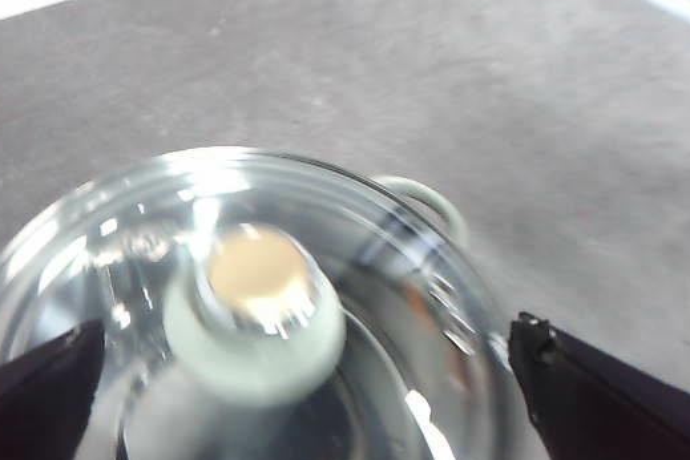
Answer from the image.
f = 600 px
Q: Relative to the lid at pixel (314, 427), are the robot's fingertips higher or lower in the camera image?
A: higher
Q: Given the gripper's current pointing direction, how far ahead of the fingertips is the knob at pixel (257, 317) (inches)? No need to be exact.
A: 3 in
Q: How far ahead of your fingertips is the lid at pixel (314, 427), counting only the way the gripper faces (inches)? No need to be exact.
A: 7 in
